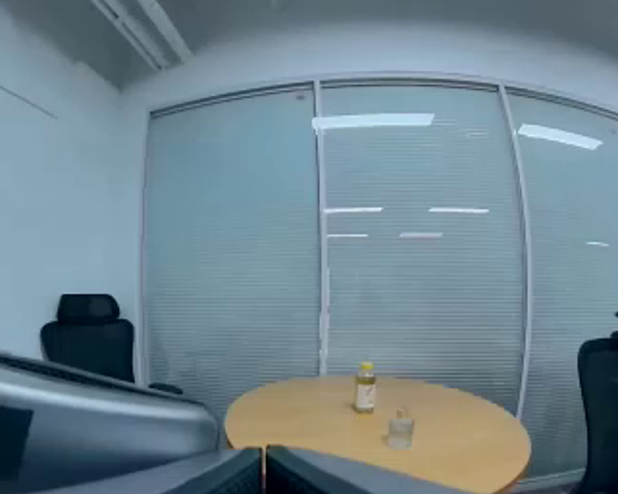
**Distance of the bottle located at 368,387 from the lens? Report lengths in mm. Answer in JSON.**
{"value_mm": 903}

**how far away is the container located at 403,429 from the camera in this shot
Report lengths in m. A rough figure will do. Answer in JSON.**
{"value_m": 0.66}

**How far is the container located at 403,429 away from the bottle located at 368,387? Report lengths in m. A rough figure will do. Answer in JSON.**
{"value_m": 0.25}

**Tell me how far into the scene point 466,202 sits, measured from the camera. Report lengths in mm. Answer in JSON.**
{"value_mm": 1497}

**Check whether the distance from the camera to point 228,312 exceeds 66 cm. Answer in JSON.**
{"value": true}

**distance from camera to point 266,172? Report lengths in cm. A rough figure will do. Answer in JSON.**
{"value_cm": 159}

